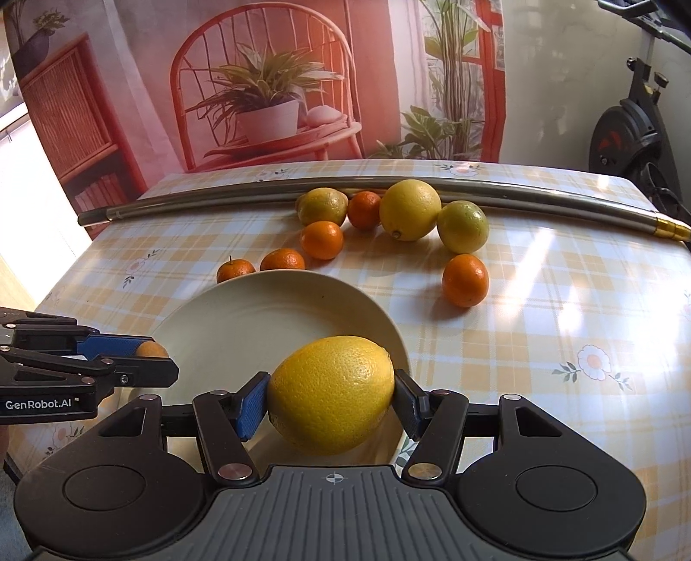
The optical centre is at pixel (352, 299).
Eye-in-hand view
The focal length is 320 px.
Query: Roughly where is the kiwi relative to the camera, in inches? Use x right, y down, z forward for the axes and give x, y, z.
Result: (-4.6, 1.2, 7.2)
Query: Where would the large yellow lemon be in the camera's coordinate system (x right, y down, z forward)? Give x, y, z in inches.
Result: (0.0, 1.3, 4.4)
